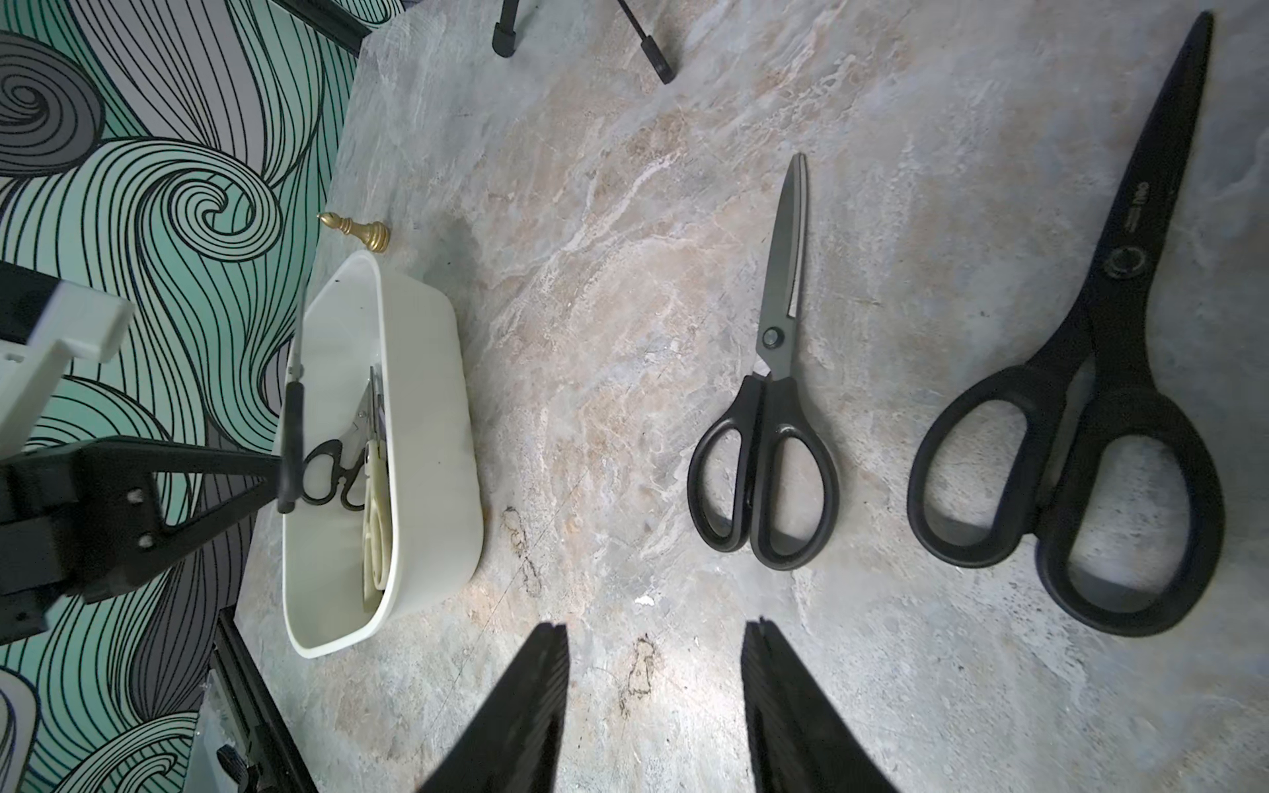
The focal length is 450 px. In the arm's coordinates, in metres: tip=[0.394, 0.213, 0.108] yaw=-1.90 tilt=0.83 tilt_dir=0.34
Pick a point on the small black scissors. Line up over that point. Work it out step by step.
Small black scissors: at (354, 436)
Going straight down, the gripper lands at: (787, 565)
Offset right in the picture ≈ -0.371 m
Offset up in the picture ≈ 0.056 m
Picture right, in the arm's axes = (cos(yaw), sin(yaw)) = (cos(-1.90), sin(-1.90)) = (-0.323, -0.946)
Picture up, in the arm's axes = (-sin(yaw), cos(yaw)) = (0.946, -0.323)
Move = offset right · picture right + offset up · picture up = -0.371 · (-0.323, -0.946) + 0.056 · (0.946, -0.323) = (0.173, 0.333) m
New position = tip + move = (0.394, 0.213) + (0.173, 0.333) = (0.567, 0.546) m
Distance to move = √(0.173² + 0.333²) = 0.375 m
Lined up before the move (within 0.02 m)? 0.375 ≥ 0.02, so no
